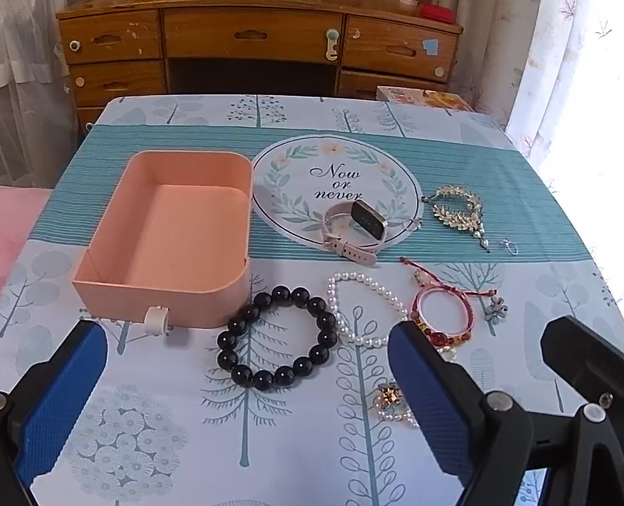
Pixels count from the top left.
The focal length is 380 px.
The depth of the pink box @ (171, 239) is 14 in.
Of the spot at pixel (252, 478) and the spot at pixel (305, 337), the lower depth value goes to the spot at pixel (252, 478).
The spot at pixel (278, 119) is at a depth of 21 in.
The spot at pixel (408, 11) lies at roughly 37 in from the camera.
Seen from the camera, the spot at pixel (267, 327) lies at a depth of 12 in.
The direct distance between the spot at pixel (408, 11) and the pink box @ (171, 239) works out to 40 in.
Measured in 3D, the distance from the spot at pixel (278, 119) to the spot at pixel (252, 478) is 18 in.
